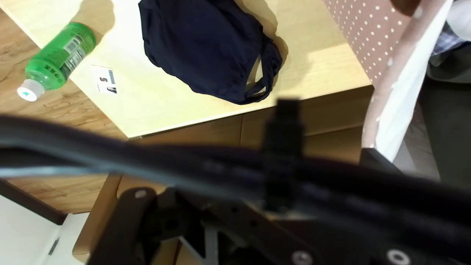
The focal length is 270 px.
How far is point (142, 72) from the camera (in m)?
0.670
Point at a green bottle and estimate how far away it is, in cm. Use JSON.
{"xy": [60, 55], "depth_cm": 51.7}
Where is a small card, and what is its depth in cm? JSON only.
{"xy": [105, 80], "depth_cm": 70.1}
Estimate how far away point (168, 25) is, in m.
0.515
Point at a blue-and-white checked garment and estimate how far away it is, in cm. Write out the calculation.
Pixel: (446, 39)
Edge pixels: (431, 56), (454, 33)
Apparent span = sqrt((454 - 431)**2 + (56 - 33)**2) = 33 px
Physical span ~ 3.7 cm
Distance from the camera = focal length * physical span / apparent span = 270 * 3.7 / 33 = 30.3 cm
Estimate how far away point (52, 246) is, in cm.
242.2
